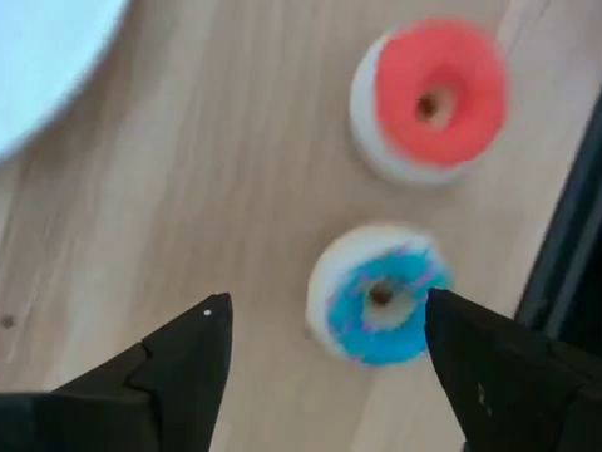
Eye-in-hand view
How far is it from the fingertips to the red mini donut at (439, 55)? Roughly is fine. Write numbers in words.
eighty-three millimetres
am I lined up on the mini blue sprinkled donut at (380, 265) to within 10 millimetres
no
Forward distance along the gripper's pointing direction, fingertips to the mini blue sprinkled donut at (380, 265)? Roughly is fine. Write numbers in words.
twenty-nine millimetres
